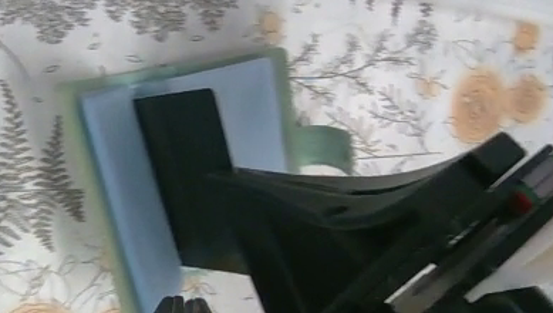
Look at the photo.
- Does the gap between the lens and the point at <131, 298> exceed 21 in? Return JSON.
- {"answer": false}
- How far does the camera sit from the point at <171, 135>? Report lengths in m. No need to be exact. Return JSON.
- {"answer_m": 0.27}
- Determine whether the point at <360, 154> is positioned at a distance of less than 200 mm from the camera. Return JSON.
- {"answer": false}
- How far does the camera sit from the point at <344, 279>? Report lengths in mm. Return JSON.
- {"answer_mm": 209}
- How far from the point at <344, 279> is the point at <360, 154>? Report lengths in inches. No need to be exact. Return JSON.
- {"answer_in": 6}
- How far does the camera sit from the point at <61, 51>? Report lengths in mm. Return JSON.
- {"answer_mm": 263}
